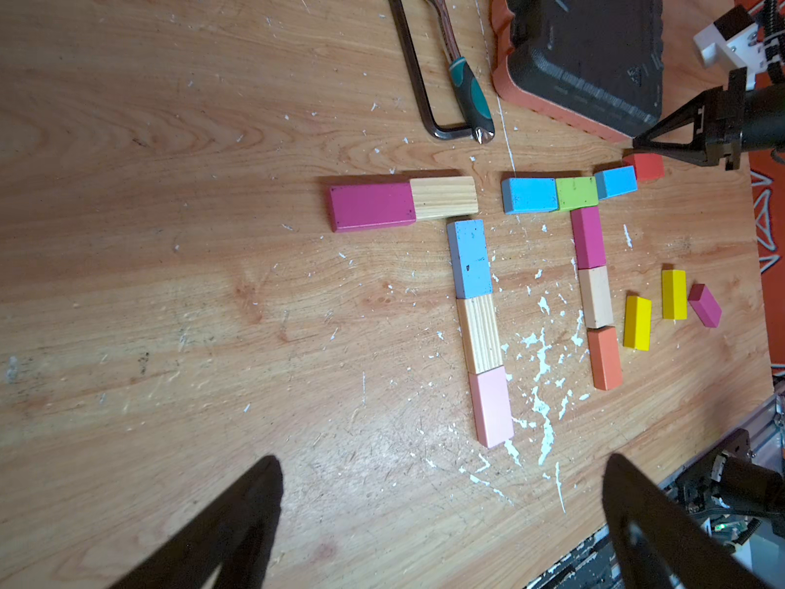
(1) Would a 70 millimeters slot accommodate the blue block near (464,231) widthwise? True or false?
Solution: true
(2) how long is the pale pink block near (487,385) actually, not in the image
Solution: 60 millimeters
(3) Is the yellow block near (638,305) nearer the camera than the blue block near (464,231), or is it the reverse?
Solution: the blue block
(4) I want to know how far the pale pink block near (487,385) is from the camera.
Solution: 281 millimeters
